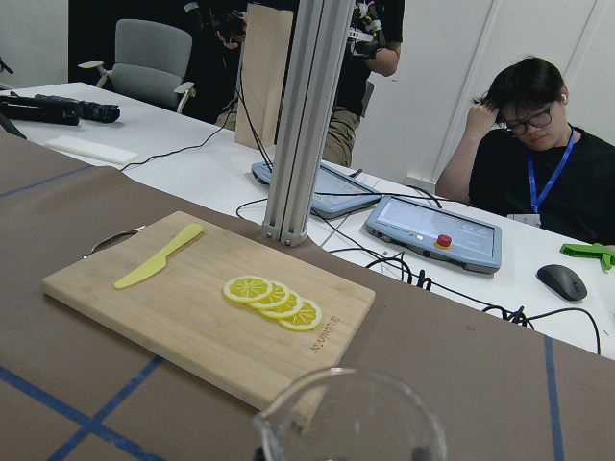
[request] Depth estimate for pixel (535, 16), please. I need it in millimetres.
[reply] 2058
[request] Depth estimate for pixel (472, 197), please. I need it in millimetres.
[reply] 1421
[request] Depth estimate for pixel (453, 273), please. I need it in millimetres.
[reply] 919
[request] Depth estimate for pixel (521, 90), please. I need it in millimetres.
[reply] 1249
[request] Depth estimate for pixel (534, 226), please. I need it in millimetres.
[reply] 1266
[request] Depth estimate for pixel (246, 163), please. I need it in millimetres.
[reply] 1250
